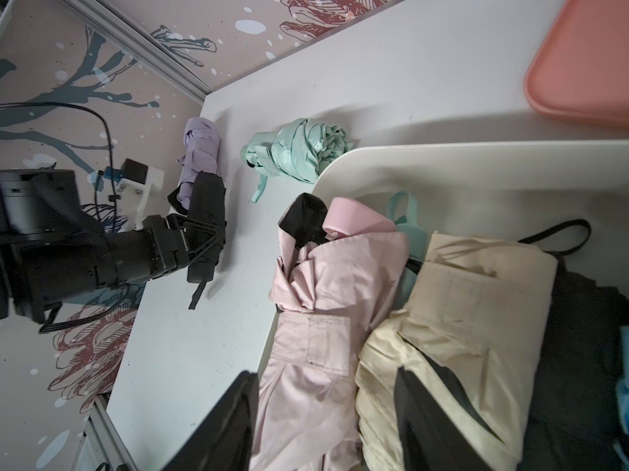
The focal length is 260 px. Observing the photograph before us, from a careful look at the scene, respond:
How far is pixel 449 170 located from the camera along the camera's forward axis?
0.668 ft

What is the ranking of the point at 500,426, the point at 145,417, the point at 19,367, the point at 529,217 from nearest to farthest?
the point at 500,426
the point at 529,217
the point at 145,417
the point at 19,367

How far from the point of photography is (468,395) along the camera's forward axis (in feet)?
0.389

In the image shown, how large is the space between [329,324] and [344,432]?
0.191 feet

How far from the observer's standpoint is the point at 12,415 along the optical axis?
0.530 metres

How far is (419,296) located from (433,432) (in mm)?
86

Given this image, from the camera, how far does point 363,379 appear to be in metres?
0.155

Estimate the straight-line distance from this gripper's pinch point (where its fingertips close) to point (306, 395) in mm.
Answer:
72

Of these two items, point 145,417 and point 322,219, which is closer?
point 322,219

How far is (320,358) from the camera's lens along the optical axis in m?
0.160

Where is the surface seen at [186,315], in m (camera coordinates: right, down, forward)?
(-0.224, 0.131, 0.473)

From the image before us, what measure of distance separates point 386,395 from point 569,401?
0.088 m

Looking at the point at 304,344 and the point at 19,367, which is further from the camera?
the point at 19,367

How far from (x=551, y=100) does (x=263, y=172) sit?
1.045 feet

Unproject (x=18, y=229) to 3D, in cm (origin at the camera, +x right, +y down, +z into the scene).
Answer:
(-26.1, -0.5, 24.2)

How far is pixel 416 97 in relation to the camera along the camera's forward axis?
0.965 ft

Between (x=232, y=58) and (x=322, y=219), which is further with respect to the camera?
(x=232, y=58)

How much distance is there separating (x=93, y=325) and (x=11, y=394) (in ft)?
0.495

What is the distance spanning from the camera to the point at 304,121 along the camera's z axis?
0.309 metres

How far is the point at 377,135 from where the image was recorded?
31.4cm

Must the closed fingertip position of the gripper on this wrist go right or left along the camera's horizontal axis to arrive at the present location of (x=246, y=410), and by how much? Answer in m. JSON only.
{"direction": "left", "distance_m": 0.026}

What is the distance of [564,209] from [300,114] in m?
0.351

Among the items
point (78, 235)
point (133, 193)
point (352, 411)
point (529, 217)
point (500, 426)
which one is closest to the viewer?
point (500, 426)

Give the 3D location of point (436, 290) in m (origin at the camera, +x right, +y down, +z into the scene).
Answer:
(0.065, 0.027, 0.139)

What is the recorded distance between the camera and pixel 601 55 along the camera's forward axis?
196mm

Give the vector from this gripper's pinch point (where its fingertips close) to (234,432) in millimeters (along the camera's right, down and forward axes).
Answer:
(-28, 6, -14)

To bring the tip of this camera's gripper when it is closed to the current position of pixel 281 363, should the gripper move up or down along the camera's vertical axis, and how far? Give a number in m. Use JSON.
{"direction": "down", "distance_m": 0.028}
